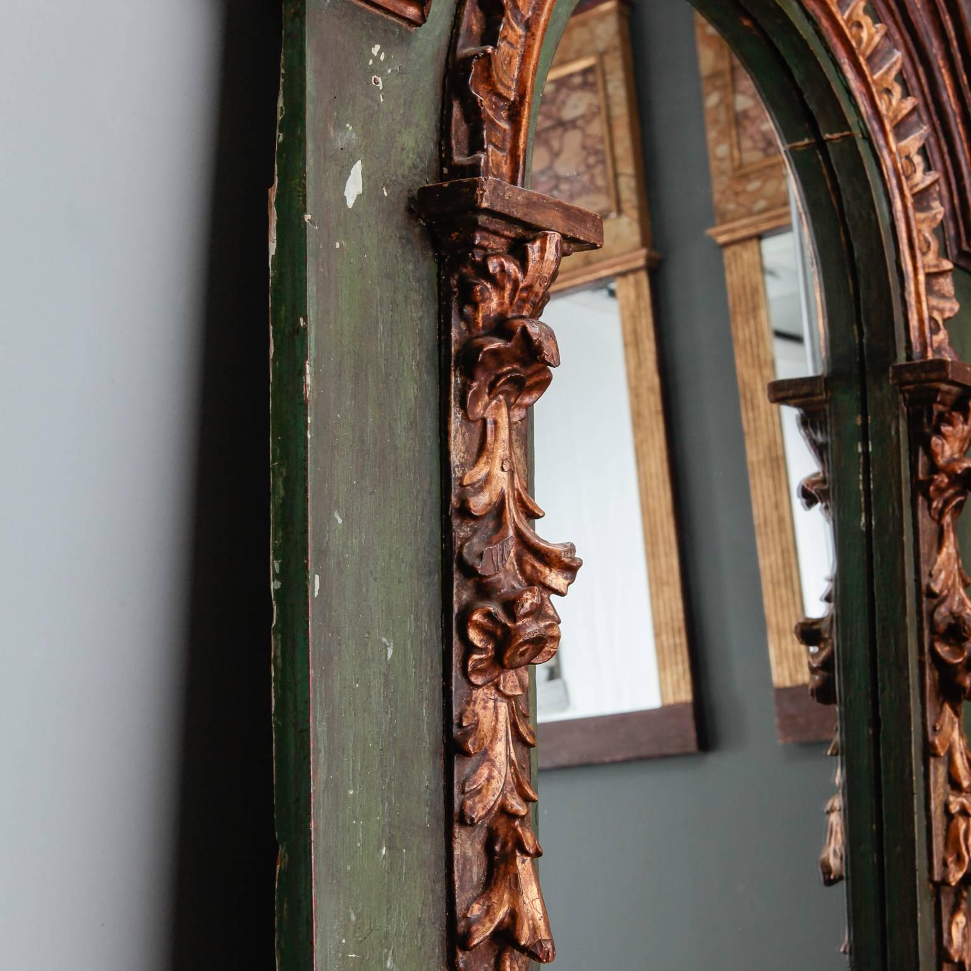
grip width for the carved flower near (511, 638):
2.6 inches.
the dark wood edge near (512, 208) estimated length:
4.3 inches.
